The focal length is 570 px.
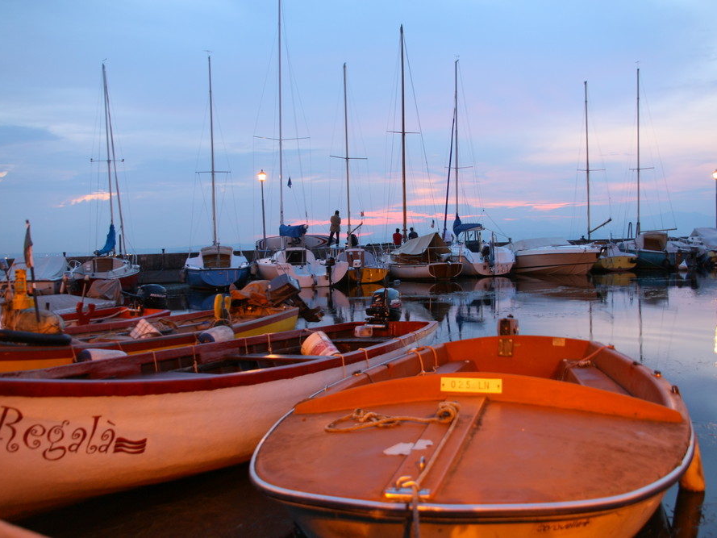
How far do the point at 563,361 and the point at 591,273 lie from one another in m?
29.1

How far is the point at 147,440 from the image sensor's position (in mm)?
4563

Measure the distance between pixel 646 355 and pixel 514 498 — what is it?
757cm

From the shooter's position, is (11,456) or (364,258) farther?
(364,258)

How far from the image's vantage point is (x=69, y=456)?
4234 millimetres

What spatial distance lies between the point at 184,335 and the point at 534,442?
5.49 m

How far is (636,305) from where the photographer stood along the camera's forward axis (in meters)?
16.0

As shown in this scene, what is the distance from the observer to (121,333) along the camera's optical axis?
885 cm

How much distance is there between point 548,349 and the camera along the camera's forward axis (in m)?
6.47

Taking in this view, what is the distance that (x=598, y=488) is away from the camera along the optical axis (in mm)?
2884

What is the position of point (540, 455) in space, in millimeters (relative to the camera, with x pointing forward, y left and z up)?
(3277, -1059, -1083)

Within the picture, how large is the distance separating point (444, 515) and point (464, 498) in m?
0.17

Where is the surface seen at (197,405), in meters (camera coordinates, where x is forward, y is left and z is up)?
(4.81, 1.35, -1.15)

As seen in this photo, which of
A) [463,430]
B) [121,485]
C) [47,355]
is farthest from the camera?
[47,355]

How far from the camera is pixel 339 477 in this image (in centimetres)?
312

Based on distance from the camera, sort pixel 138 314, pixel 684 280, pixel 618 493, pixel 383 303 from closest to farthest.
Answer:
pixel 618 493
pixel 383 303
pixel 138 314
pixel 684 280

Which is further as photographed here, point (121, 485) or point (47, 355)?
point (47, 355)

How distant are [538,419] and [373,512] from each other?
163 cm

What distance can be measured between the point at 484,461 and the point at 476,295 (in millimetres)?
18263

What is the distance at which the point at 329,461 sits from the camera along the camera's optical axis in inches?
132

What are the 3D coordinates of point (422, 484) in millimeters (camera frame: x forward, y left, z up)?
(2877, -324, -1093)

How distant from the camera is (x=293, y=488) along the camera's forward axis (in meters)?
3.05

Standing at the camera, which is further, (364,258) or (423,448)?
(364,258)
